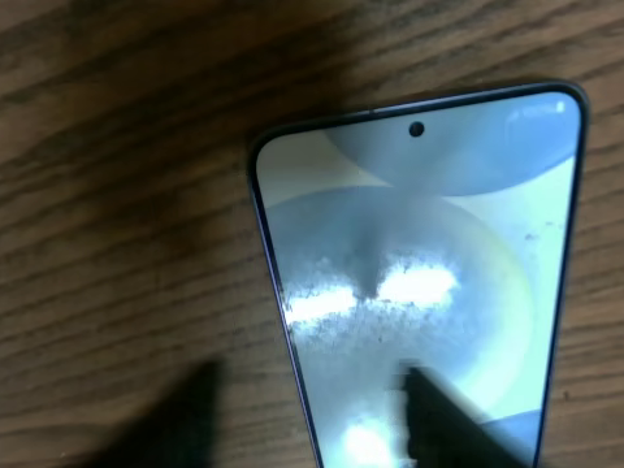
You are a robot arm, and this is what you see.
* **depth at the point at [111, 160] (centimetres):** 9.8
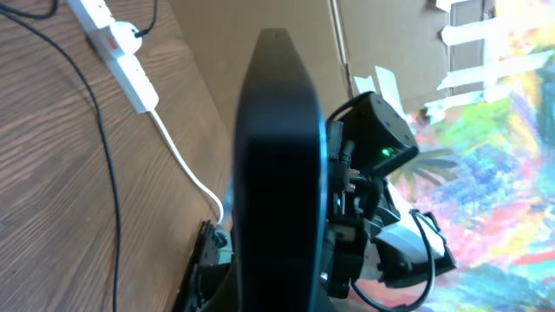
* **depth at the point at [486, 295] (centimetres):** 151.9
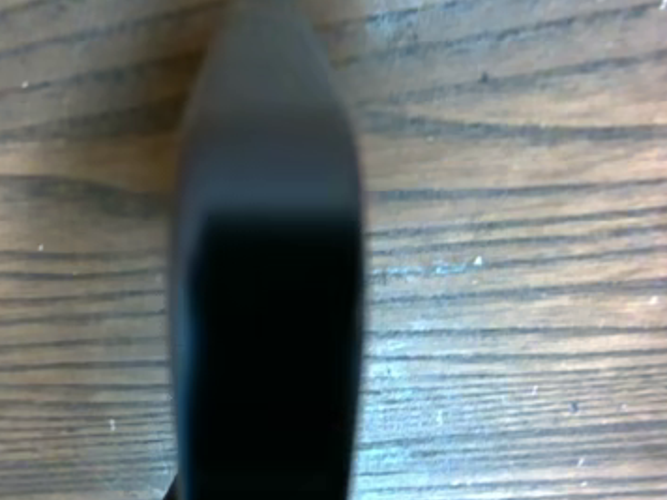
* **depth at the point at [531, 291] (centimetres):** 12.5
